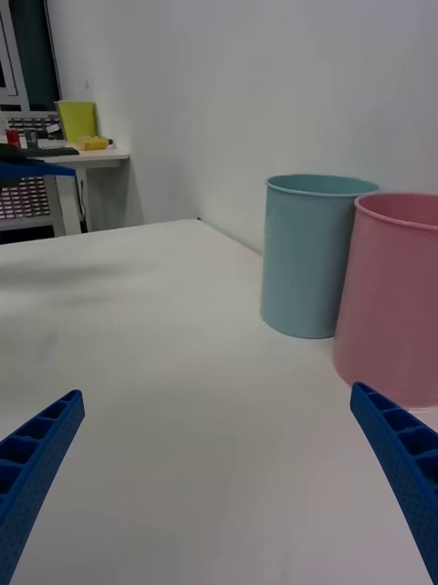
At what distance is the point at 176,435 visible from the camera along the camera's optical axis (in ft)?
1.278

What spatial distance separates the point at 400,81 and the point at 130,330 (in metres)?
0.534

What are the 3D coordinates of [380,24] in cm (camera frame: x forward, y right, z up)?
(50.3, 23.4, 38.5)

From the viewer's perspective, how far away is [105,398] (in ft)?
1.436

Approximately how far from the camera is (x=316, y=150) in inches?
25.89

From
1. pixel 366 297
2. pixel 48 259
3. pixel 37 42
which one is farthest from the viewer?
pixel 37 42

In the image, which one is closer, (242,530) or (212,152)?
(242,530)

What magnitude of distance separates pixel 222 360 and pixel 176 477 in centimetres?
18.9

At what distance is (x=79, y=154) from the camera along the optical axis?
1613mm

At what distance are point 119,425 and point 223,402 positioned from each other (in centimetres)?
12.3

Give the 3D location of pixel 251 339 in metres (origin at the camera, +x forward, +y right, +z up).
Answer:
(0.552, 0.055, -0.068)

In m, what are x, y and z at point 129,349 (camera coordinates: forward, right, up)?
(0.527, -0.126, -0.080)

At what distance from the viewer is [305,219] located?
47.0cm

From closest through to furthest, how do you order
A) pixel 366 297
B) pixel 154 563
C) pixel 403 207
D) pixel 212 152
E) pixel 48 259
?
pixel 154 563 < pixel 366 297 < pixel 403 207 < pixel 48 259 < pixel 212 152

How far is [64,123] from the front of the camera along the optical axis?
2.021 m

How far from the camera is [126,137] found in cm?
165.2

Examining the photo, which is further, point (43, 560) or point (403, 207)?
point (403, 207)

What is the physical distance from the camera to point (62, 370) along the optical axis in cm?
48.2

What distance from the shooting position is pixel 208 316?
2.011 feet

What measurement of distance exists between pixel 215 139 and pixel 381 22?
0.520 meters

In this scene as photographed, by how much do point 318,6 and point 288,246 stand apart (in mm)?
426

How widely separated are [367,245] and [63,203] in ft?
5.420

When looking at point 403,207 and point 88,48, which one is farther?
point 88,48
